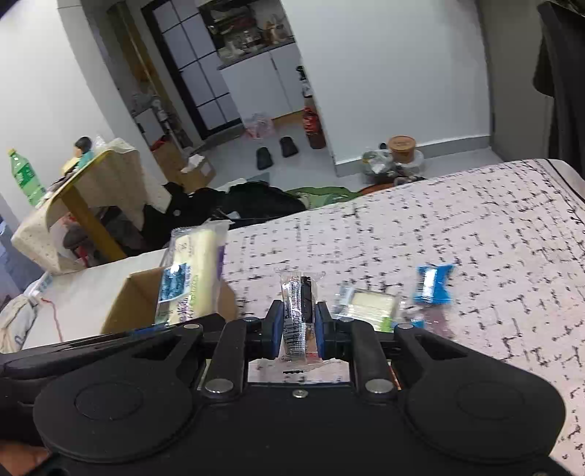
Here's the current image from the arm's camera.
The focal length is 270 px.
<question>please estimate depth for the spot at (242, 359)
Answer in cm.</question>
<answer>About 6.8 centimetres.</answer>
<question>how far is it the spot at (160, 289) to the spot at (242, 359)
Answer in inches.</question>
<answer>About 6.0 inches.</answer>
